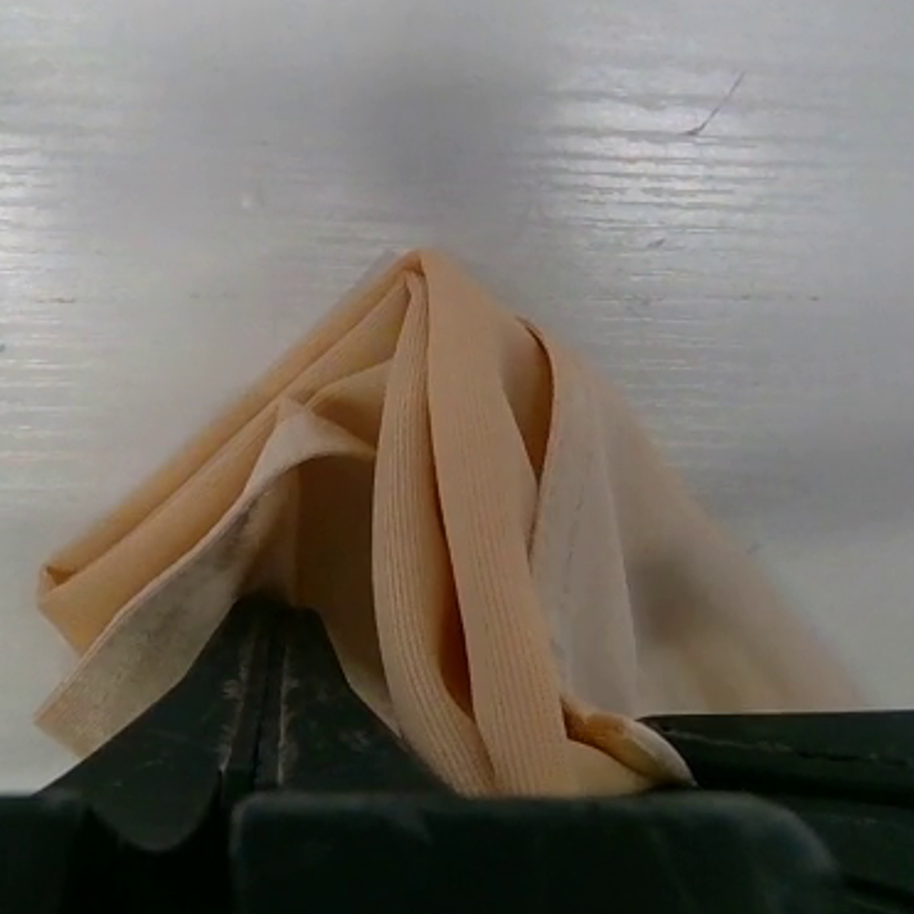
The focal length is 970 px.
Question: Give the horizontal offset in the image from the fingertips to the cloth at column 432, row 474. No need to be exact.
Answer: Right by 2 centimetres

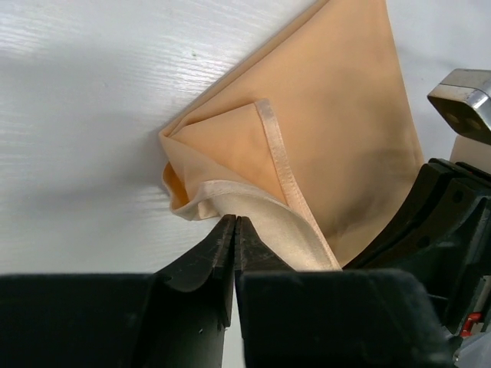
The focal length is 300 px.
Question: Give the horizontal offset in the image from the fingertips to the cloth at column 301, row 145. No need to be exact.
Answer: Right by 5 centimetres

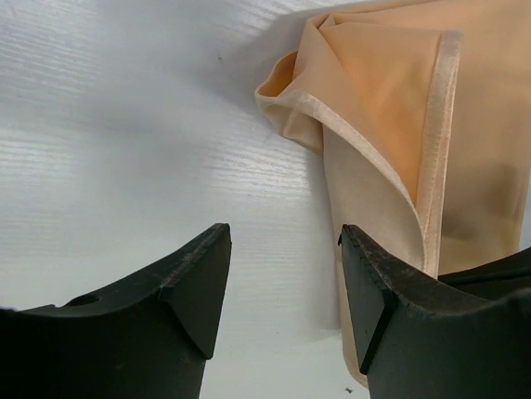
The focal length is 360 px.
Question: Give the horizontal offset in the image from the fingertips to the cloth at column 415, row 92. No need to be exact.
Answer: Right by 6 centimetres

